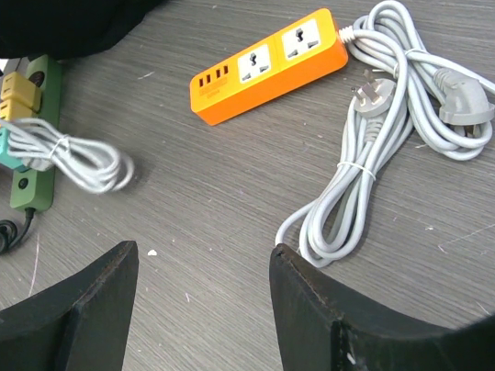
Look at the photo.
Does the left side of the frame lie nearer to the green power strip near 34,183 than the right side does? Yes
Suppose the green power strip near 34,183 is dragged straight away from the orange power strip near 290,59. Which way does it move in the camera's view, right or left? Left
